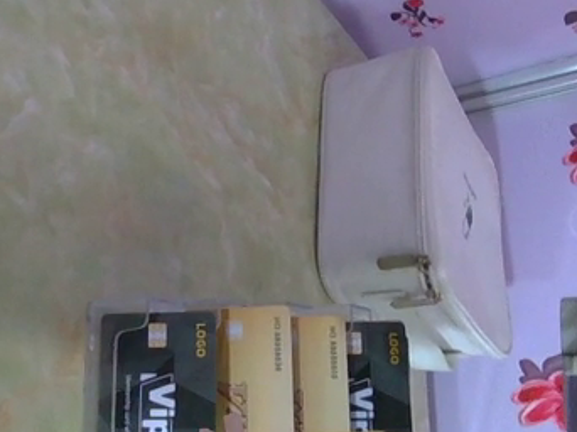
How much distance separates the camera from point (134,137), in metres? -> It's roughly 0.350 m from the lens.
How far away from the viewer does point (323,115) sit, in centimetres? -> 58.6 cm, roughly.
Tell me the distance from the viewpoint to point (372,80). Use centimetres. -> The camera is 57.3 cm from point (372,80).
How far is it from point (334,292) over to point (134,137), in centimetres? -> 24.0 cm or so.
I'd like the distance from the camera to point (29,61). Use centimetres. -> 29.2 cm.
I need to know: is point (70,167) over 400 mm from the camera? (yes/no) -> no
